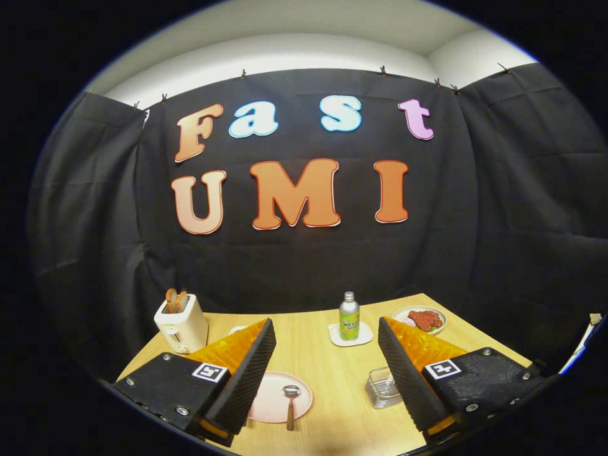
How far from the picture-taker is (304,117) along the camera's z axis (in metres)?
0.759

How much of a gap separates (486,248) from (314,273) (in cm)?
87.2

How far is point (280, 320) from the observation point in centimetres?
71.3

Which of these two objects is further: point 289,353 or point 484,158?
point 484,158

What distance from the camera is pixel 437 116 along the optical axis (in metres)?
0.741

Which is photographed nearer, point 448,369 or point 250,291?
point 448,369

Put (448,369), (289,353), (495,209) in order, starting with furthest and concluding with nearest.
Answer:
(495,209)
(289,353)
(448,369)

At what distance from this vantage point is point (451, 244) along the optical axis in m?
0.819

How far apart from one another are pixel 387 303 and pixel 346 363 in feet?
1.328

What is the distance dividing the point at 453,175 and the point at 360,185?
493 mm

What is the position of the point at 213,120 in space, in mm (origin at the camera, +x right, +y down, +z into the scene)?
(-432, -565, 768)

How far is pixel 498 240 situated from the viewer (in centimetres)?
67.2

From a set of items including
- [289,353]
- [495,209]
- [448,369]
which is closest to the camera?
[448,369]

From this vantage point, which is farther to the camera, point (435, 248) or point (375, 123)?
point (435, 248)

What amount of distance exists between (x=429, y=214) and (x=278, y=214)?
0.665m

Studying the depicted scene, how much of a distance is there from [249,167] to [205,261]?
0.511m

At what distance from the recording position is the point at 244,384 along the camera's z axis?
2.61 inches

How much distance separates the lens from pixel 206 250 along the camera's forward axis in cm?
86.2

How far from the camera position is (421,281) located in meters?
0.885

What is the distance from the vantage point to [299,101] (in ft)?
2.450

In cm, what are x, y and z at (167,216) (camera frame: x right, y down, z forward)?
(-66.2, -7.2, 84.6)

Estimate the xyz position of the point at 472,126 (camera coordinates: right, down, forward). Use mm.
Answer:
(859, -638, 687)

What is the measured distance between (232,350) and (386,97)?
109.8cm
